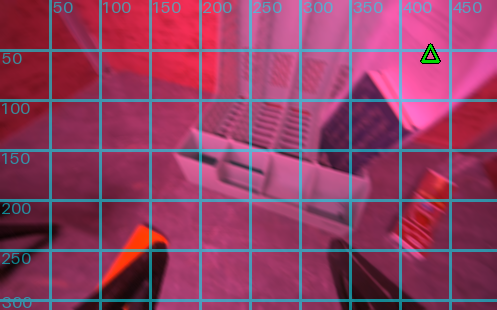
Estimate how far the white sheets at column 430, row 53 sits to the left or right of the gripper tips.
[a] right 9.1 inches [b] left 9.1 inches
a
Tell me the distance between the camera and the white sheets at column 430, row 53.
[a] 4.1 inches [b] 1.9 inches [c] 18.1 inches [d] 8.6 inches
d
